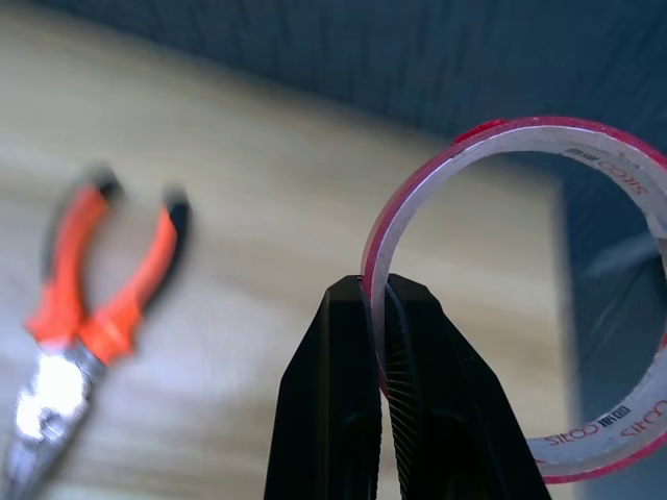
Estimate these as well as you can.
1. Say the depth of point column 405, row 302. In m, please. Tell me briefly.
Relative to the camera, point column 405, row 302 sits at a depth of 0.078 metres.
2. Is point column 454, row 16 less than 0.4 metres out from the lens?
Yep.
